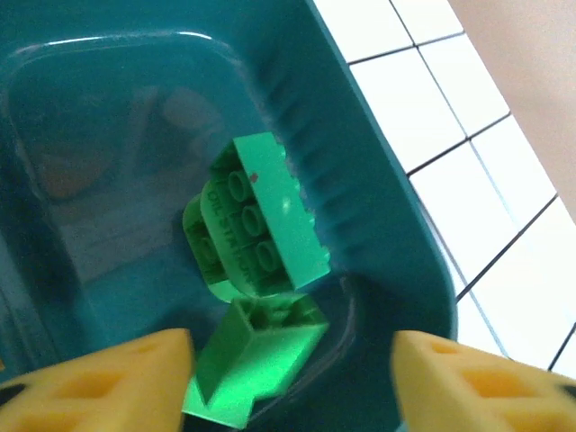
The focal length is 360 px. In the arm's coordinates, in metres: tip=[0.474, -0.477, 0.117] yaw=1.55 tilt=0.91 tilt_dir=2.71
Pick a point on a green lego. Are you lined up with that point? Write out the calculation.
Green lego: pixel (256, 360)
Going straight down, the gripper lands at: (251, 347)
Error right in the image ≈ 0.004 m
Error up in the image ≈ -0.005 m
Image right, in the arm's axes = (cos(yaw), sin(yaw)) = (cos(1.55), sin(1.55)) = (0.021, 1.000)
Image up, in the arm's axes = (-sin(yaw), cos(yaw)) = (-1.000, 0.021)
Move = error right × image right + error up × image up = 0.004 × (0.021, 1.000) + (-0.005) × (-1.000, 0.021) = (0.005, 0.004) m
Goal = tip + move = (0.474, -0.477) + (0.005, 0.004) = (0.479, -0.473) m
Distance to move = √(0.005² + 0.004²) = 0.006 m
Lined up (within 0.02 m)? 0.006 < 0.02, so yes
